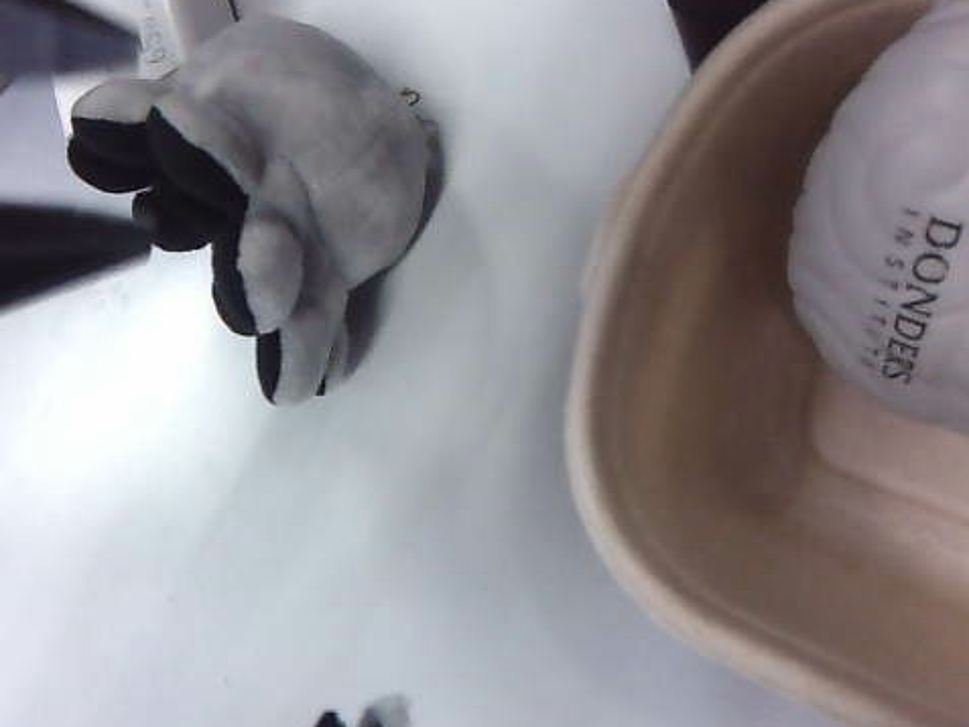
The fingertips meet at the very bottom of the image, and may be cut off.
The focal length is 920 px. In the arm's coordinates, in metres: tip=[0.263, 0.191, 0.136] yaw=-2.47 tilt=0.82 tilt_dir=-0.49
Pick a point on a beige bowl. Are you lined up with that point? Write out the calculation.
Beige bowl: pixel (858, 555)
Spot straight below the gripper: (604, 630)
Gap right in the picture ≈ 0.050 m
Gap up in the picture ≈ 0.018 m
Picture right, in the arm's axes = (cos(yaw), sin(yaw)) = (cos(-2.47), sin(-2.47)) = (-0.783, -0.622)
Picture up, in the arm's axes = (-sin(yaw), cos(yaw)) = (0.622, -0.783)
Move = gap right * picture right + gap up * picture up = 0.050 * (-0.783, -0.622) + 0.018 * (0.622, -0.783) = (-0.028, -0.045) m
Goal = tip + move = (0.263, 0.191) + (-0.028, -0.045) = (0.235, 0.146) m
Length of the move = sqrt((-0.028)^2 + (-0.045)^2) = 0.053 m
Lined up (within 0.02 m)? 0.053 >= 0.02, so no
